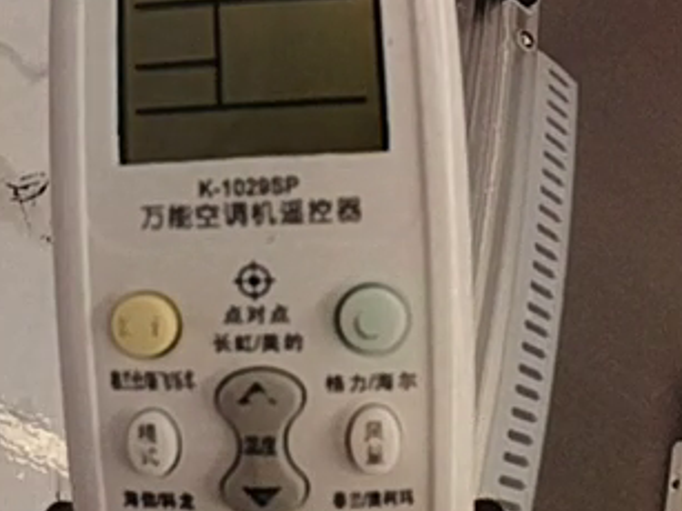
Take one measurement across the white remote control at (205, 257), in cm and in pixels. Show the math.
Real span ~ 4.6 cm
Opposite edges: (56, 263), (467, 247)
Apparent span = sqrt((467 - 56)**2 + (263 - 247)**2) = 411 px
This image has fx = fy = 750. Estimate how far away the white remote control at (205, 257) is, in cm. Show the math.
Distance from the camera = focal length * real span / apparent span = 750 * 4.6 / 411 = 8.4 cm
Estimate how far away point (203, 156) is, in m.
0.08
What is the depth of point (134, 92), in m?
0.08
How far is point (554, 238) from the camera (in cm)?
36.6
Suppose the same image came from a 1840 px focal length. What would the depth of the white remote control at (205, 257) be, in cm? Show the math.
Distance from the camera = focal length * real span / apparent span = 1840 * 4.6 / 411 = 20.6 cm
